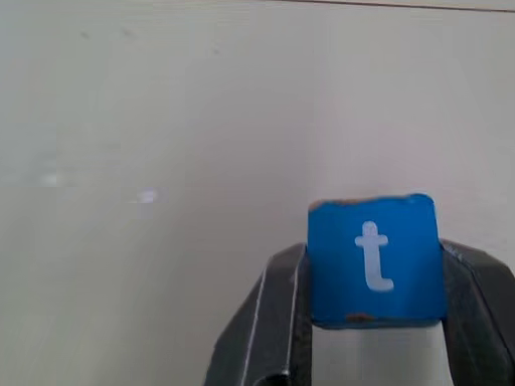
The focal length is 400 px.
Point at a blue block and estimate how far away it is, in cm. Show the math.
Position in the image: (375, 249)
Opposite edges: (370, 199), (380, 326)
Size in pixels = sqrt((380 - 370)^2 + (326 - 199)^2) = 127 px
Actual size: about 3.1 cm
Depth = focal length * actual size / size in pixels = 400 * 3.1 / 127 = 9.8 cm
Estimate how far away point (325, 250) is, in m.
0.097
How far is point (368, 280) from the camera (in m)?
0.094
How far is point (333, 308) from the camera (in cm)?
9.2
